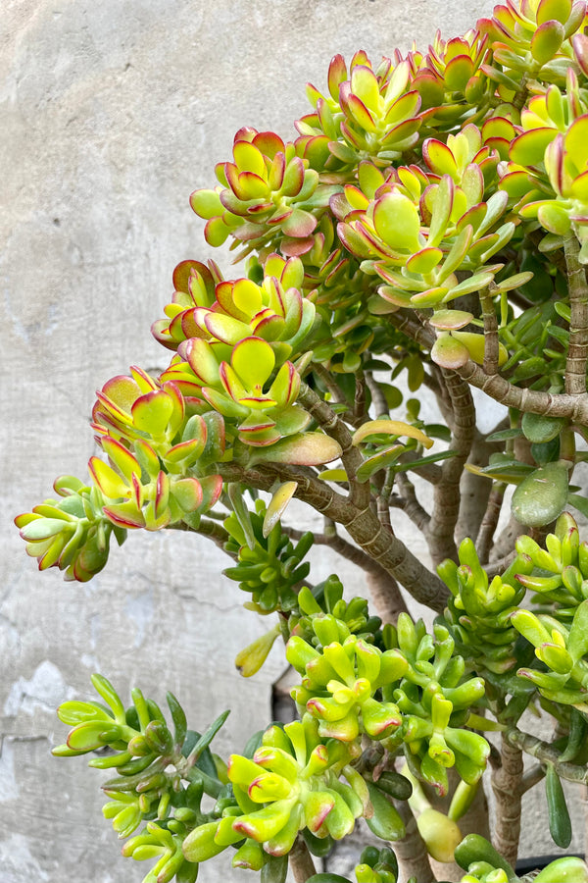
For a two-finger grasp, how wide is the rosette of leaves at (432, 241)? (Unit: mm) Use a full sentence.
Width-wise, the rosette of leaves at (432, 241) comes in at 79 mm.
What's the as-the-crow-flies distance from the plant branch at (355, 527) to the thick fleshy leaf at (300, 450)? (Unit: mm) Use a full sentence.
The segment joining the plant branch at (355, 527) and the thick fleshy leaf at (300, 450) has a length of 104 mm.
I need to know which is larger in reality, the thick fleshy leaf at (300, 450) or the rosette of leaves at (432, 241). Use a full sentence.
The larger object between the thick fleshy leaf at (300, 450) and the rosette of leaves at (432, 241) turns out to be the rosette of leaves.
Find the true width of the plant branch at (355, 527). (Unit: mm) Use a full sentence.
The estimated width of the plant branch at (355, 527) is 17 mm.
